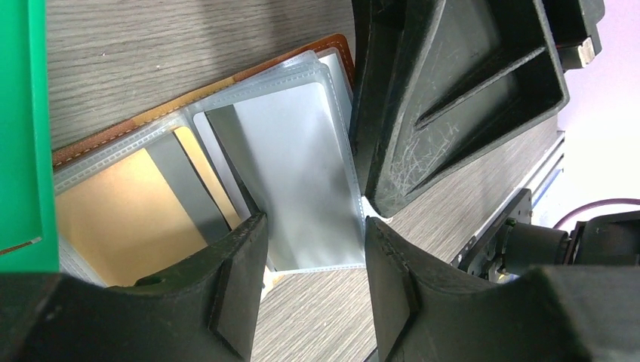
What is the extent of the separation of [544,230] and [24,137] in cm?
43.4

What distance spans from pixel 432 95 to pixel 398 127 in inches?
0.69

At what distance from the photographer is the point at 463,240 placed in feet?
1.10

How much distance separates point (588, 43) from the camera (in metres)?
0.11

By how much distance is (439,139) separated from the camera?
0.12 meters

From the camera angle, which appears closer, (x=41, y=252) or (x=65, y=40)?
(x=41, y=252)

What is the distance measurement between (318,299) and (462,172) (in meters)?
0.20

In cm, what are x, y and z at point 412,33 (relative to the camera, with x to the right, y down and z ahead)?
(3.0, -4.9, 10.7)

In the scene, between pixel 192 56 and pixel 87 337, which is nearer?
pixel 87 337

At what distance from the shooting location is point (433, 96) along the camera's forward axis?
0.12 meters

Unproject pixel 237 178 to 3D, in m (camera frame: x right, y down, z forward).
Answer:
(-0.035, -0.002, 0.138)

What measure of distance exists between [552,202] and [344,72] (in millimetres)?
569

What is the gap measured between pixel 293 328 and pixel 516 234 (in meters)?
0.30

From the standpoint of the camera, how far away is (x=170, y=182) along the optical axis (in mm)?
121

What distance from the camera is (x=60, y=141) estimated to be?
10.8cm

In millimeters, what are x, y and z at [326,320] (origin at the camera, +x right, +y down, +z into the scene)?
(4, 89, 209)

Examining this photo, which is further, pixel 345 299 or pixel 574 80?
pixel 574 80

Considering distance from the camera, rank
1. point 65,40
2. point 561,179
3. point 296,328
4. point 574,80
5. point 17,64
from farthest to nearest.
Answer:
point 561,179 > point 574,80 > point 296,328 > point 65,40 > point 17,64

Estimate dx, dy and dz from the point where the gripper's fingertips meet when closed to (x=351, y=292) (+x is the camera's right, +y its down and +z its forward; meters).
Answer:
(0.024, 0.057, 0.074)

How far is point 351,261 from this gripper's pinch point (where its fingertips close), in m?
0.03

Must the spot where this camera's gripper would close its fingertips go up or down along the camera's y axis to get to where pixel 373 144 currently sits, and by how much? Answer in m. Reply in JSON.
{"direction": "up", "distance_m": 0.035}

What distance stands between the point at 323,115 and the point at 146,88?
6.9cm

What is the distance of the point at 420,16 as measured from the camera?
0.10 m

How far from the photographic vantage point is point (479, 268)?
0.35 m

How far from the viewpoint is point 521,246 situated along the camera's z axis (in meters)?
0.36

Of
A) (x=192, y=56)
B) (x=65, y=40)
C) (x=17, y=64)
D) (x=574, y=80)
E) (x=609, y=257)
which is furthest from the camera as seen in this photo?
(x=574, y=80)

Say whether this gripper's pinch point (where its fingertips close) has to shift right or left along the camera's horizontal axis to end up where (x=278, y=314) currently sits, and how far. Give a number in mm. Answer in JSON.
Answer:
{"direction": "left", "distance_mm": 21}
